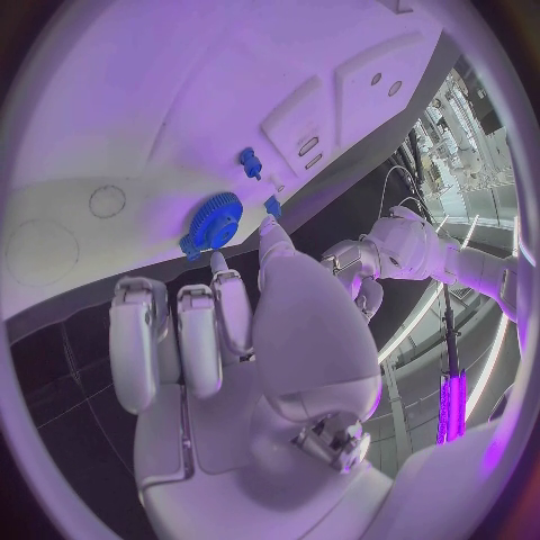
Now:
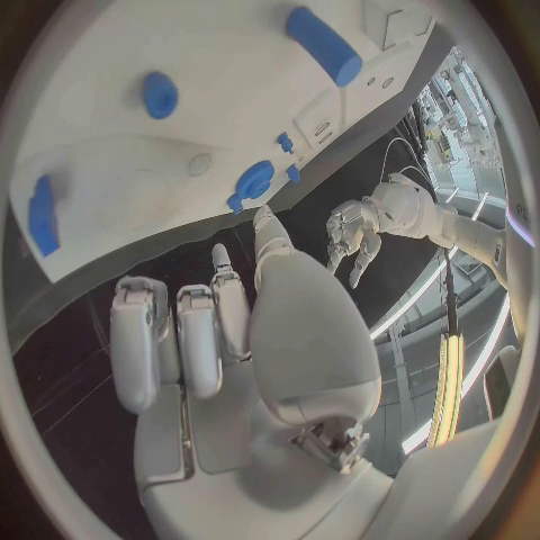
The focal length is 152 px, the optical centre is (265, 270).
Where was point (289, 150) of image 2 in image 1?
[255, 174]
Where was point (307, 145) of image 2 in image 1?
[289, 170]
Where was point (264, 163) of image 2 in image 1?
[226, 196]
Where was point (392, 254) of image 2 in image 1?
[387, 292]
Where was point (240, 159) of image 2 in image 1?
[178, 188]
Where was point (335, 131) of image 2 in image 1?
[328, 152]
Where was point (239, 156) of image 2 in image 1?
[174, 185]
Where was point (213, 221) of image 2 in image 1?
[170, 264]
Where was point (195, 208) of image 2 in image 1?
[132, 254]
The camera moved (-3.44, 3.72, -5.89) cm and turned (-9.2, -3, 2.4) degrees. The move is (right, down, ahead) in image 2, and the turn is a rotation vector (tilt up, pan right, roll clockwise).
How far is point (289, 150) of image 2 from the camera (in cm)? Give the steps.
Same point in image 1: (255, 174)
Lens distortion: too large to triangulate
Estimated depth ≈ 15.7 cm
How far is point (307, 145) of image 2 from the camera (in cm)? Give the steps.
Same point in image 1: (289, 170)
Lens distortion: too large to triangulate
Estimated depth ≈ 21.3 cm
